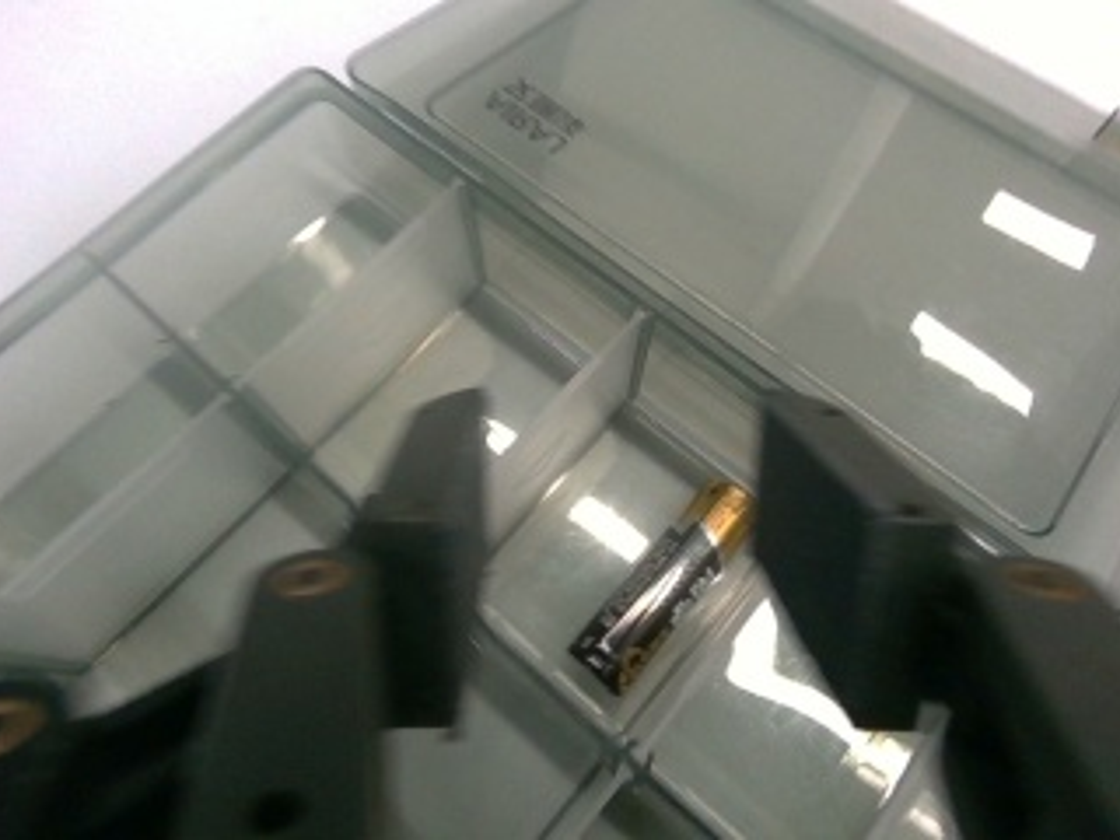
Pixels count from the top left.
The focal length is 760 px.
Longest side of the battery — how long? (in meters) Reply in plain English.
Lengthwise, the battery comes in at around 0.049 m.
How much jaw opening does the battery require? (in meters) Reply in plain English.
The true width of the battery is 0.013 m.
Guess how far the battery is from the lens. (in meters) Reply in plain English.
Relative to the camera, the battery sits at a depth of 0.156 m.
